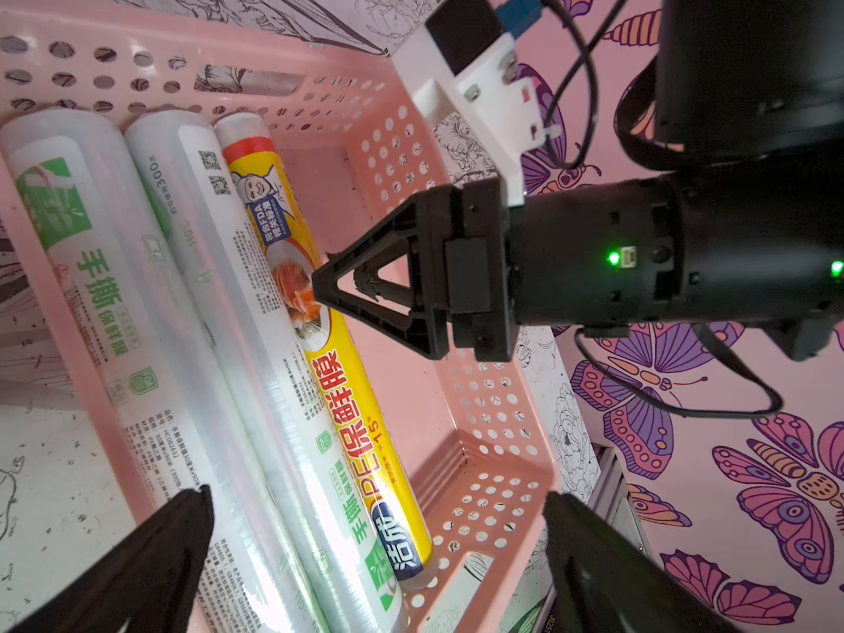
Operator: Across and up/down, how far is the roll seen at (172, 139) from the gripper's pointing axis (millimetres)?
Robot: Left by 107mm; up by 79mm
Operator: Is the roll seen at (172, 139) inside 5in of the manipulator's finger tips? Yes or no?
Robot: No
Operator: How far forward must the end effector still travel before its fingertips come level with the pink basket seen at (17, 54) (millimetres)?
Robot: Roughly 97mm
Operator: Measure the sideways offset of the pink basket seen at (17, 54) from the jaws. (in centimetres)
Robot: Left by 14cm
